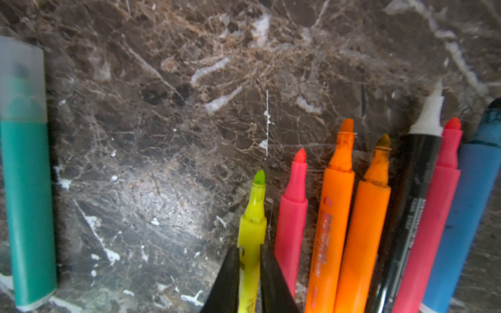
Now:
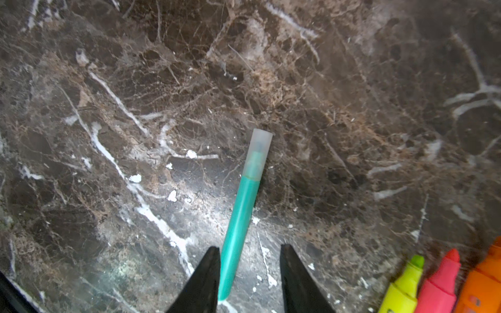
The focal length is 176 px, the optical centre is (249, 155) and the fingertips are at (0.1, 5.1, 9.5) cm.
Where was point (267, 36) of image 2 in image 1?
out of view
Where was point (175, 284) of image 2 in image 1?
out of view
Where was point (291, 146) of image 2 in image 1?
[82, 65]
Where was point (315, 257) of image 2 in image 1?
[155, 209]
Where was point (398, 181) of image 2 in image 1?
[230, 81]
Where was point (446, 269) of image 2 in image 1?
[295, 175]
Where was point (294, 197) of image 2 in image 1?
[108, 136]
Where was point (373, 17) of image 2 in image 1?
out of view
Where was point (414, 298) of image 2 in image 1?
[261, 221]
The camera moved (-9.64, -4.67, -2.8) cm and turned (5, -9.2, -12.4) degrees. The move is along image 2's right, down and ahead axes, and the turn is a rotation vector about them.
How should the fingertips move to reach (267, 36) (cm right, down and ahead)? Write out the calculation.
In image 1: out of view, so can't triangulate
Depth by eye ≈ 13.9 cm
Right of the camera ≈ 1.4 cm
Down from the camera ≈ -8.8 cm
Offset = (right, down, depth) − fingertips = (1.4, -8.8, 13.9) − (0.1, 5.1, 9.5) = (1.3, -13.9, 4.4) cm
Between the fingers? no
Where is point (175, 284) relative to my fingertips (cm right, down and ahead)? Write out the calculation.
In image 1: out of view, so can't triangulate
Depth by eye ≈ 15.8 cm
Right of the camera ≈ -6.7 cm
Down from the camera ≈ 10.8 cm
Offset = (right, down, depth) − fingertips = (-6.7, 10.8, 15.8) − (0.1, 5.1, 9.5) = (-6.8, 5.7, 6.3) cm
Between the fingers? no
